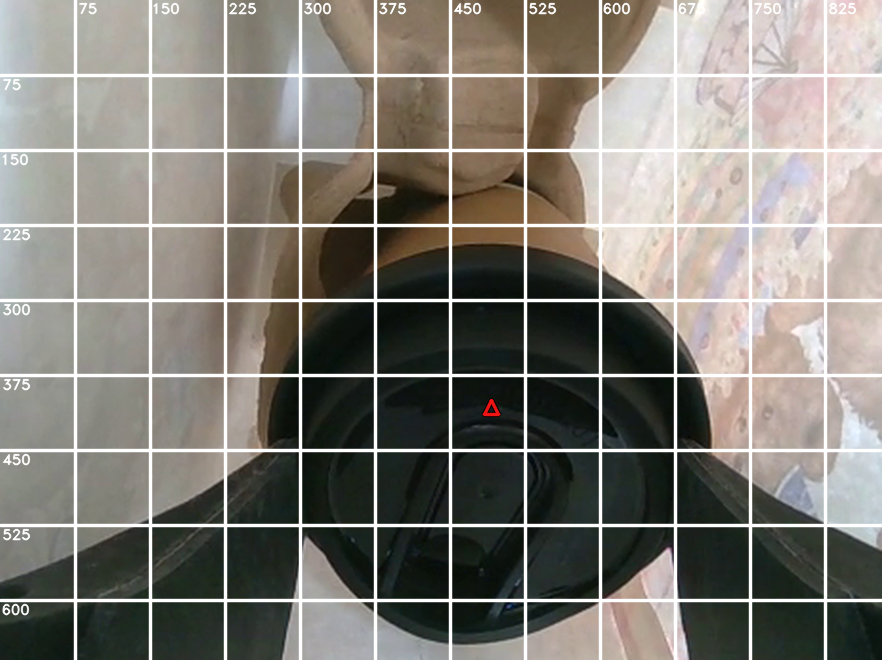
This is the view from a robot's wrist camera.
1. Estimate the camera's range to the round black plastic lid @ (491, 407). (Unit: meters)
About 0.131 m
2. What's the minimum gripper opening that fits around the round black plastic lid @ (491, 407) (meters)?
About 0.078 m
